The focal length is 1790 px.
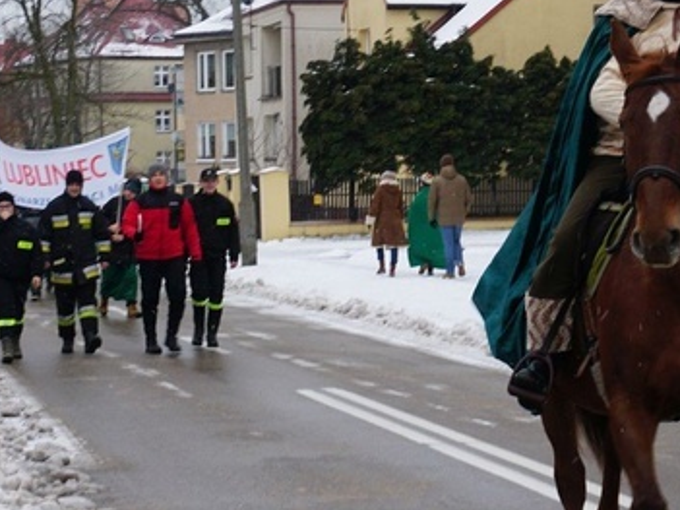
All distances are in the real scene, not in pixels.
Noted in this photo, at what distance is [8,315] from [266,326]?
197 inches

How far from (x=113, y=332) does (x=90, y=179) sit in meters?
5.69

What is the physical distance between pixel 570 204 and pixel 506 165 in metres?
44.7

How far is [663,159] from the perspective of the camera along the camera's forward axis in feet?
19.0

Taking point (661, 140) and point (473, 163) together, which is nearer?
point (661, 140)

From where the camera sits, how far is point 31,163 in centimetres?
2799

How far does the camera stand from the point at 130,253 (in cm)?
2355

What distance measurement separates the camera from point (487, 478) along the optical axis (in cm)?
1021

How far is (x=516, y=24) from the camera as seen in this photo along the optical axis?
184ft

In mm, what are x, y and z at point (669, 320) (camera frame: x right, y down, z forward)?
(1095, 218, 6017)

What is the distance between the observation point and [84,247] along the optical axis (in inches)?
730

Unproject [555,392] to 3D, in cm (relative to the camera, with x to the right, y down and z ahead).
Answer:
(84, 54, 708)

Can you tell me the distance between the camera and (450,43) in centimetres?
5022

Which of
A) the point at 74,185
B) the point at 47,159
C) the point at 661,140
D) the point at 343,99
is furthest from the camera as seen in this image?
the point at 343,99

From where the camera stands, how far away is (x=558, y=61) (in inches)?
2067

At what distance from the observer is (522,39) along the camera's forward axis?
2207 inches

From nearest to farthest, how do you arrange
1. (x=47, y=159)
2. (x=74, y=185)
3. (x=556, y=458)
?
1. (x=556, y=458)
2. (x=74, y=185)
3. (x=47, y=159)

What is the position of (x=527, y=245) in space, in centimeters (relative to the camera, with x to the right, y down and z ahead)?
(77, -4, 740)

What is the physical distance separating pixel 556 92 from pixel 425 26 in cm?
642

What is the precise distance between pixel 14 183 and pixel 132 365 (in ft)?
37.4

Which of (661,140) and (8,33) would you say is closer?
(661,140)

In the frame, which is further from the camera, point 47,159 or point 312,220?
point 312,220

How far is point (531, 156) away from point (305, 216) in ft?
23.1
